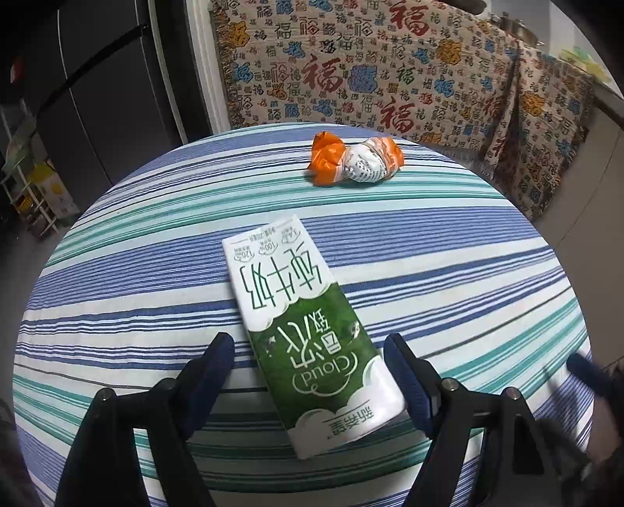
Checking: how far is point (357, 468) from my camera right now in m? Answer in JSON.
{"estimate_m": 0.091}
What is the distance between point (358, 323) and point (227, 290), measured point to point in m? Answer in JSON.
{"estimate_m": 0.095}
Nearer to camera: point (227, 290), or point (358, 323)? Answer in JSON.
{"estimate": "point (358, 323)"}
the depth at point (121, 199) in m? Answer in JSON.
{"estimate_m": 0.234}
